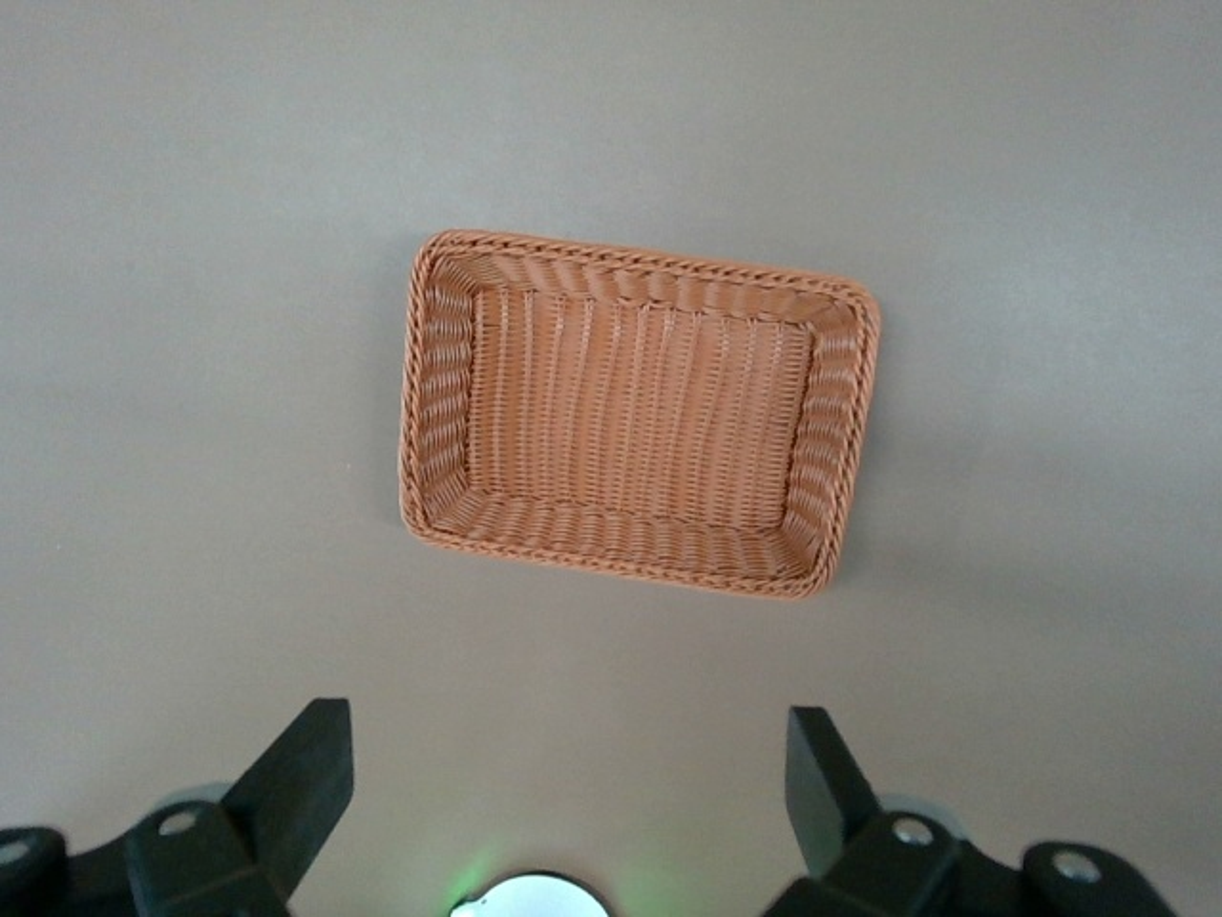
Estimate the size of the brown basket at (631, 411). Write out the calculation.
Physical size ≈ 34.5 cm
Opposite edges: (404, 382), (860, 444)
Size in pixels = √((860 − 404)² + (444 − 382)²) = 460 px
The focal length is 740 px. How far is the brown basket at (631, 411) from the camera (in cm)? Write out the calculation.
Distance from the camera = focal length × physical size ÷ size in pixels = 740 × 34.5 ÷ 460 = 55.5 cm
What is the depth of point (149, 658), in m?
0.70
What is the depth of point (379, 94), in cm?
57.9
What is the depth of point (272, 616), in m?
0.68
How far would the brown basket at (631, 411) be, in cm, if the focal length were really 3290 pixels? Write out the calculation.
Distance from the camera = focal length × physical size ÷ size in pixels = 3290 × 34.5 ÷ 460 = 246.8 cm
